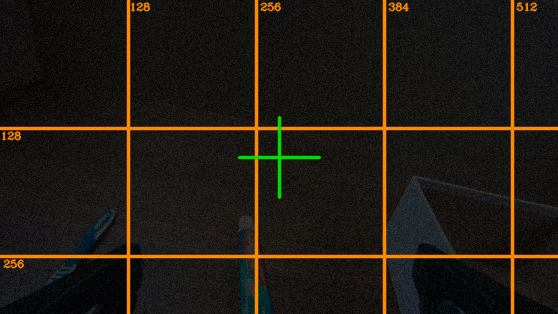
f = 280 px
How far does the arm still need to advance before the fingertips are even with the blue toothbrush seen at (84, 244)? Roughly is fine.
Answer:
Still 13 cm.
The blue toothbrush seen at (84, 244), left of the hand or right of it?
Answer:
The blue toothbrush seen at (84, 244)? left.
